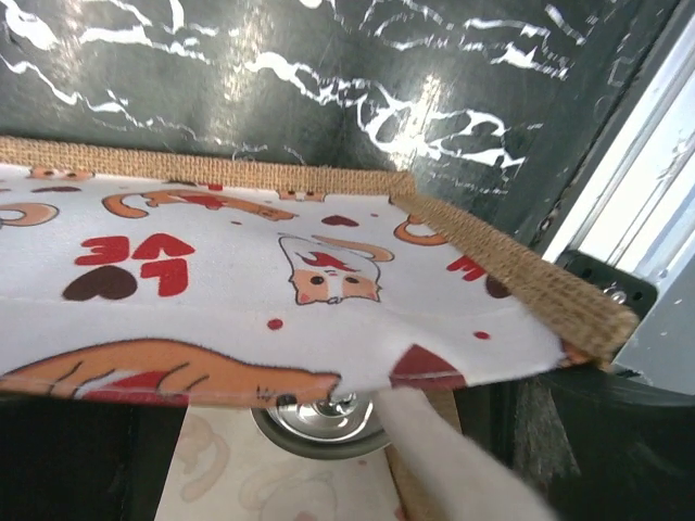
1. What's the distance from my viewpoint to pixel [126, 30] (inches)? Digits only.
7.5
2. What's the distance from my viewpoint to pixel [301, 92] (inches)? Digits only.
8.1
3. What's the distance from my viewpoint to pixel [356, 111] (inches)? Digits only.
8.3
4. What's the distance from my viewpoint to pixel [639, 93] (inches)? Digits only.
8.9
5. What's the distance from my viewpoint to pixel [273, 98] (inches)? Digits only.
8.1
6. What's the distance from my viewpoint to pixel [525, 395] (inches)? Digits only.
3.4
